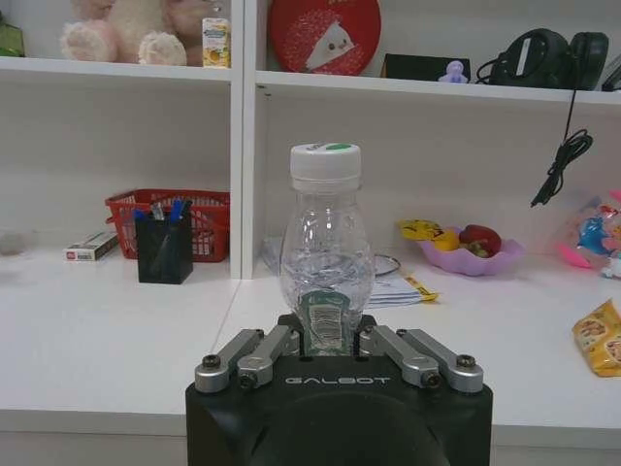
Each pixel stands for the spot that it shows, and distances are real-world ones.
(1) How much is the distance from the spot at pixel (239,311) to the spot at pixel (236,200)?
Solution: 18.8 centimeters
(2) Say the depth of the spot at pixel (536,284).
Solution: 71.6 centimeters
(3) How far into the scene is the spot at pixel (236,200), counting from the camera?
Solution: 63.2 centimeters
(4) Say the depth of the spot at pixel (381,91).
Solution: 60.4 centimeters
